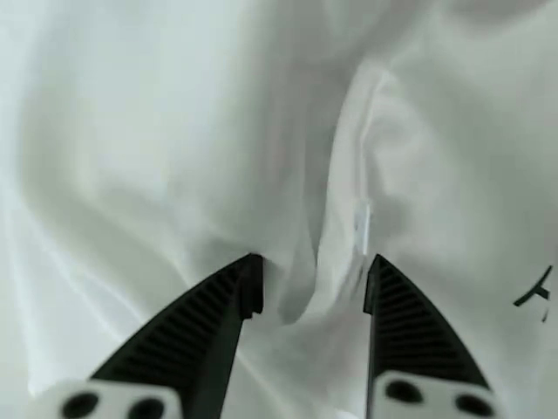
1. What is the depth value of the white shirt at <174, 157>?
Somewhere near 14.0 centimeters.
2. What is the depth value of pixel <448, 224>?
Somewhere near 14.1 centimeters.
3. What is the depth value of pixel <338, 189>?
Somewhere near 13.9 centimeters.
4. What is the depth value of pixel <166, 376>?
Somewhere near 8.9 centimeters.
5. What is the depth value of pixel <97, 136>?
Somewhere near 14.0 centimeters.
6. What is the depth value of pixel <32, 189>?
Somewhere near 14.2 centimeters.
